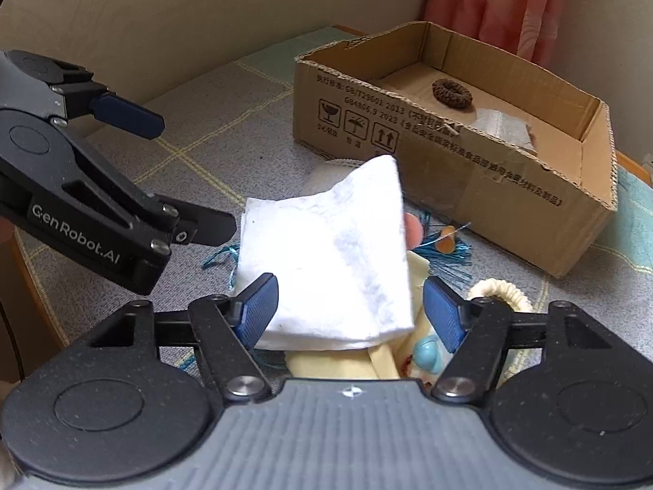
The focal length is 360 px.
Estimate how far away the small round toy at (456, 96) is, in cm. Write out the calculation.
Physical size ~ 4.6 cm
Endpoints: (432, 84), (471, 103)
Size in the image = sqrt((471 - 432)**2 + (103 - 84)**2) = 43 px
Depth = focal length * physical size / size in the image = 360 * 4.6 / 43 = 38.5 cm
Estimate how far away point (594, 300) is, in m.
0.219
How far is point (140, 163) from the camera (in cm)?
26.1
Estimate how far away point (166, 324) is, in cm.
8.3
